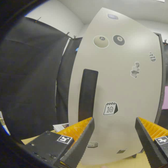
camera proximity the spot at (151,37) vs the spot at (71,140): spot at (71,140)
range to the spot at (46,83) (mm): 1017
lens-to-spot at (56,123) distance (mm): 1058
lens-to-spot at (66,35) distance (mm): 1151
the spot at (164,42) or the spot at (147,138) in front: spot at (147,138)
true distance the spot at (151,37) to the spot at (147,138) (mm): 462
